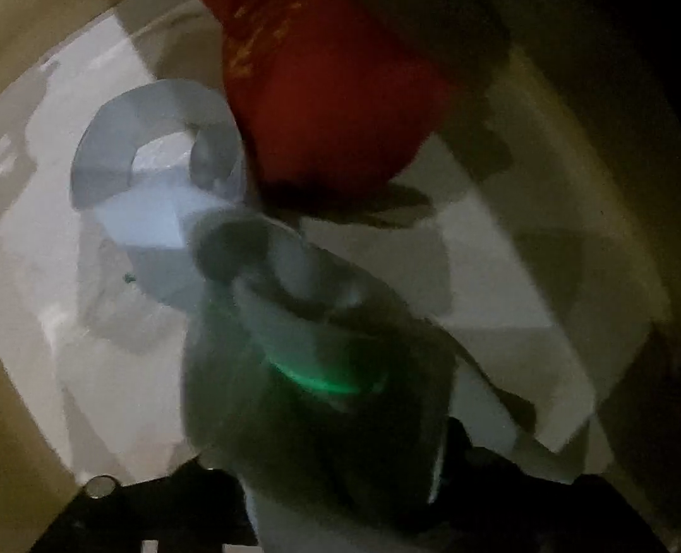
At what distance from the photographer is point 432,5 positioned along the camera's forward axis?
4.95 inches

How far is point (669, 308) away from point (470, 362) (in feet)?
0.38

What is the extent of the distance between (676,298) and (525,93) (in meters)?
0.12

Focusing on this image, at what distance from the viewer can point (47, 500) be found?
0.306ft

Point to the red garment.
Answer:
[309, 65]

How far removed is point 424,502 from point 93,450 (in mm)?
103

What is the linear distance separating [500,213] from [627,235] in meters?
0.07

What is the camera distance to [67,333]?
0.10 meters

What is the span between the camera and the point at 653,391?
13.1 cm

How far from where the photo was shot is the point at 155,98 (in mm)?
105

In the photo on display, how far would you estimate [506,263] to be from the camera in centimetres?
12.2

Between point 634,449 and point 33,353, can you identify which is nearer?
point 33,353

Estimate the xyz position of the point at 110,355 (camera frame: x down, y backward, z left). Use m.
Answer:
(0.024, -0.103, 0.071)

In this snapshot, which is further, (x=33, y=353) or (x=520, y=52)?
(x=520, y=52)

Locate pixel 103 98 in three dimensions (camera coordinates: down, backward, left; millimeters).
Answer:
(-62, -107, 82)

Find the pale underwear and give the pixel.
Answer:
(298, 337)

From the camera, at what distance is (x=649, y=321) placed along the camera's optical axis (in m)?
0.13

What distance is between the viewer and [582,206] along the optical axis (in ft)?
0.42
